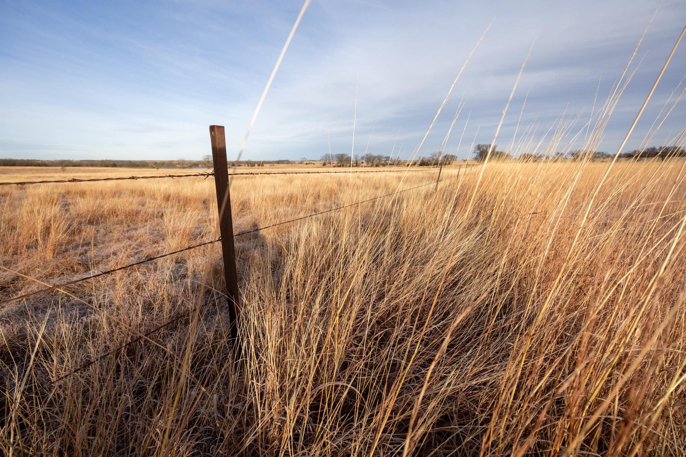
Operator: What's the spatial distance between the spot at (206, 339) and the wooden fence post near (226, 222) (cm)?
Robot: 72.1 cm
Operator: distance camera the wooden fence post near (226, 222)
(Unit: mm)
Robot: 1754 mm
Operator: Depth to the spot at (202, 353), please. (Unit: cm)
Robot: 187.0 cm
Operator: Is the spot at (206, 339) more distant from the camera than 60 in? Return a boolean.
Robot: true
